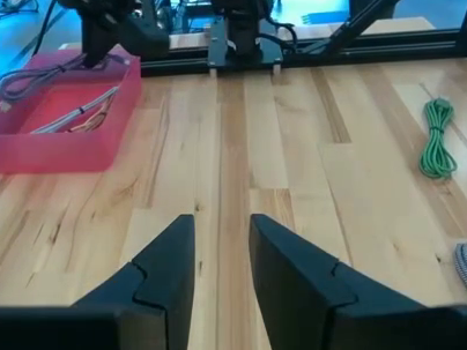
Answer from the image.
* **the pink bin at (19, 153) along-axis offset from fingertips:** 0.35 m
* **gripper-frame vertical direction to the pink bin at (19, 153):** down
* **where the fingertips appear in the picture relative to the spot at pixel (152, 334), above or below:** above
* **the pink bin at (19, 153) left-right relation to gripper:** left
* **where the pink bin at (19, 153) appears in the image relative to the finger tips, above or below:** above
